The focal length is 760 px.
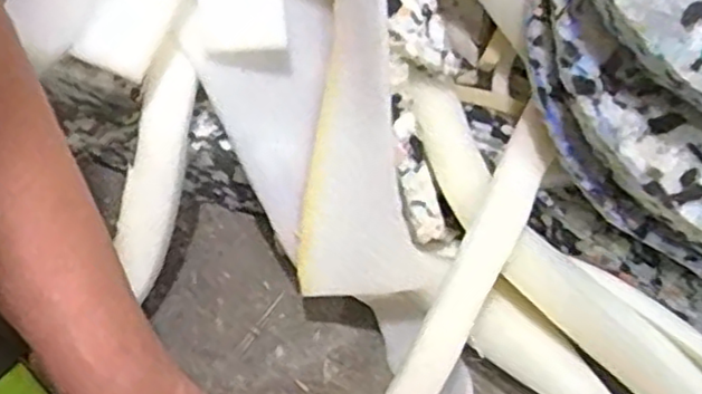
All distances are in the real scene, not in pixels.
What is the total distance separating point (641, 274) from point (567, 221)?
0.052 m

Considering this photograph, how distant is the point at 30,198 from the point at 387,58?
0.224 meters

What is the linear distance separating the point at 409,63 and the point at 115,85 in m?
0.206

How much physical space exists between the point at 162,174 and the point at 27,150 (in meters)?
0.169

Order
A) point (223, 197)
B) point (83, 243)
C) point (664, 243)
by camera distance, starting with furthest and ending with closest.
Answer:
point (223, 197), point (664, 243), point (83, 243)

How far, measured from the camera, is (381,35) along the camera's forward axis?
0.450m

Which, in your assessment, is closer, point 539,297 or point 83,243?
point 83,243

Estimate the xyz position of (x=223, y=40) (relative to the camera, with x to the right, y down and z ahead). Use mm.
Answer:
(-79, -97, 469)

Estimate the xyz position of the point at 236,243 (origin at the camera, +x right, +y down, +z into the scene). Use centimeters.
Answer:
(-8.0, 3.3, 52.5)

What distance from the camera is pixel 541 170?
18.07 inches

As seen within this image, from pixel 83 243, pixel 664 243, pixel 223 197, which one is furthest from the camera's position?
pixel 223 197

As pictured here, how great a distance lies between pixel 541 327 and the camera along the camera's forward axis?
1.508ft

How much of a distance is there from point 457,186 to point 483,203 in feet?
0.062

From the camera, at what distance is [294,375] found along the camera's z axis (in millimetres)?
480

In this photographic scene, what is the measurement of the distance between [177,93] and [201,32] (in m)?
0.040

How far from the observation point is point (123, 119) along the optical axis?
1.760 ft

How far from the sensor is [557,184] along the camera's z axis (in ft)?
1.540

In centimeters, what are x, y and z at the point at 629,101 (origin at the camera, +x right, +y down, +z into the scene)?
(14.1, -4.8, 38.5)

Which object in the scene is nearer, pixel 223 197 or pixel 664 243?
pixel 664 243

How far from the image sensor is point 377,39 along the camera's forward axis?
45.2cm

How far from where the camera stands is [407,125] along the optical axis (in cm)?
46.5

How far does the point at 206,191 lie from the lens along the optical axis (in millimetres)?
525
